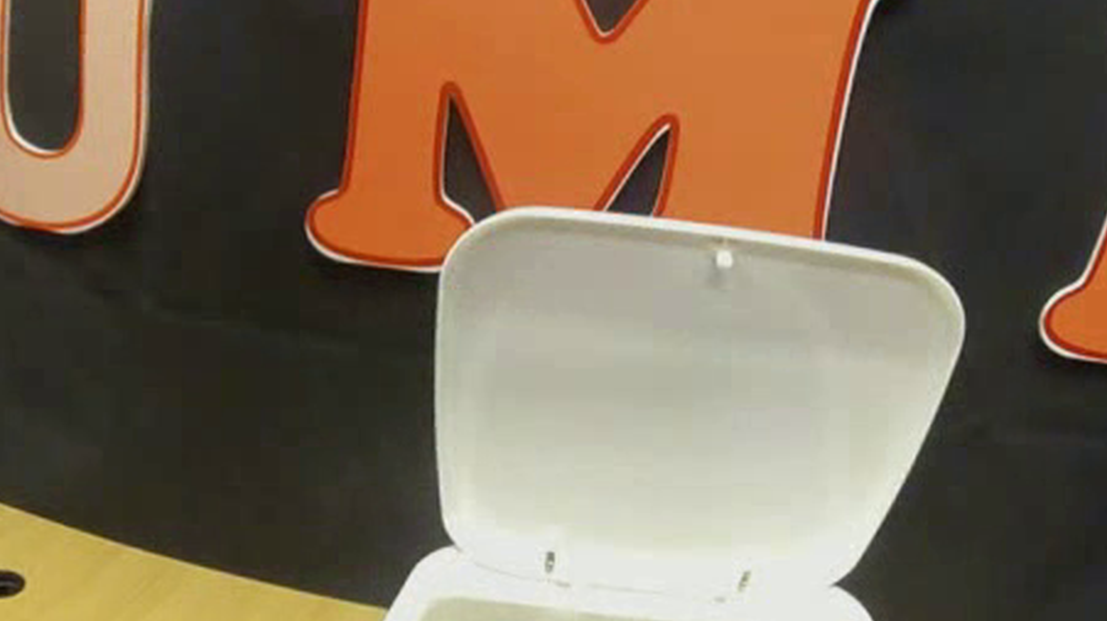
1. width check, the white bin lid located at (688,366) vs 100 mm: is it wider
yes
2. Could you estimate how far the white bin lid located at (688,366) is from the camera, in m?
roughly 0.281 m
